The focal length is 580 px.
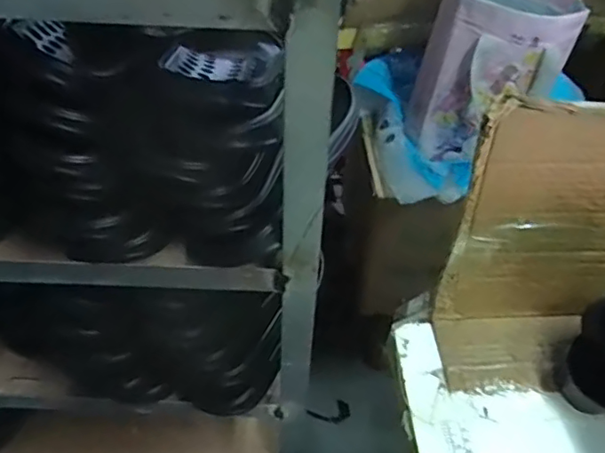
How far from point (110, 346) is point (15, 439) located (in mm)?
386

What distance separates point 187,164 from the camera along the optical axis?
43.2 cm

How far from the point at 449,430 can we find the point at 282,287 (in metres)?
0.20

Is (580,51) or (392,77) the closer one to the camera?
(392,77)

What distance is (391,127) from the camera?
0.94m

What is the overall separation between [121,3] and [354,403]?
1073 mm

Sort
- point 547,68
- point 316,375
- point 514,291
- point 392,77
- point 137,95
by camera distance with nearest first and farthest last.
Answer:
point 137,95 → point 514,291 → point 547,68 → point 392,77 → point 316,375

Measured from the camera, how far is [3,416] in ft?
2.69

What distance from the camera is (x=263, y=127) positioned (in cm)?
41.6

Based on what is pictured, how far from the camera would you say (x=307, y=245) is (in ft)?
1.48

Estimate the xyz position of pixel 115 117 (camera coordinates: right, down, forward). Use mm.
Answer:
(-139, -81, 432)

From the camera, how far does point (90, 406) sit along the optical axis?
2.127 ft

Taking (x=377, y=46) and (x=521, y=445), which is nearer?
(x=521, y=445)

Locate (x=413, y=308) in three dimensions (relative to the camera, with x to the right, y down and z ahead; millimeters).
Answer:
(116, 86, 604)

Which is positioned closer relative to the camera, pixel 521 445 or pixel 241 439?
pixel 521 445

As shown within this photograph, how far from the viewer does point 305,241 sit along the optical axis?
446 millimetres

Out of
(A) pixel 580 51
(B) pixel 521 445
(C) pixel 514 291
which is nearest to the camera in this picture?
(B) pixel 521 445

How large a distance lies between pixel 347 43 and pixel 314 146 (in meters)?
0.69

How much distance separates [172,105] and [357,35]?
64.2 cm

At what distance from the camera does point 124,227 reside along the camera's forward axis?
45.7 centimetres

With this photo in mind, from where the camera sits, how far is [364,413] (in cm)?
122.4

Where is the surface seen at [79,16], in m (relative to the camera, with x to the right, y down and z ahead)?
(-0.123, -0.116, 0.323)

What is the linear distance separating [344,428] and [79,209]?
0.94 meters
